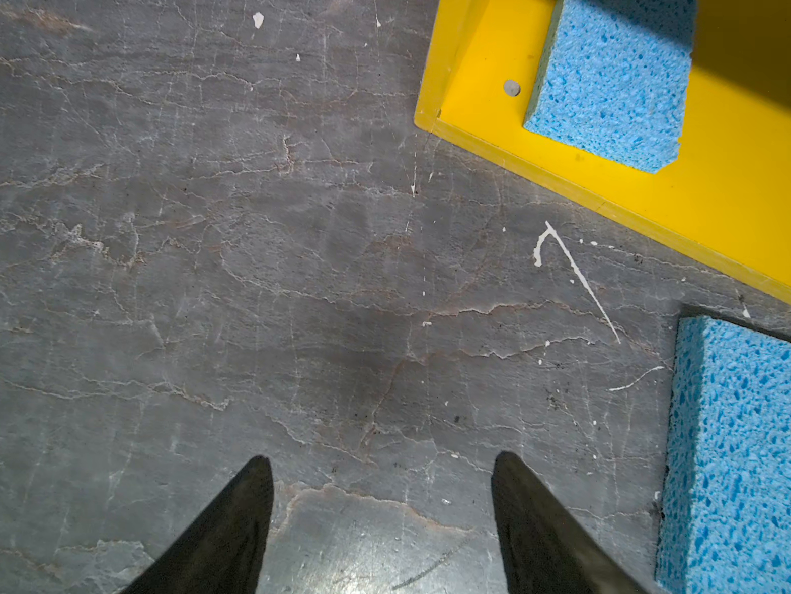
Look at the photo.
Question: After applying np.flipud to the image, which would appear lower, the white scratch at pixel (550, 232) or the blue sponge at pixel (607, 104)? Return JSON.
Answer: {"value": "the blue sponge"}

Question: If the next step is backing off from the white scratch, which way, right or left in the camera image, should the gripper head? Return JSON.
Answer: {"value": "left"}

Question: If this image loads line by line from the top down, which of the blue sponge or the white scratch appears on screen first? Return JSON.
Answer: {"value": "the blue sponge"}

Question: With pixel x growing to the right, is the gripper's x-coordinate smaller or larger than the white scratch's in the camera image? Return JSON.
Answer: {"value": "smaller"}

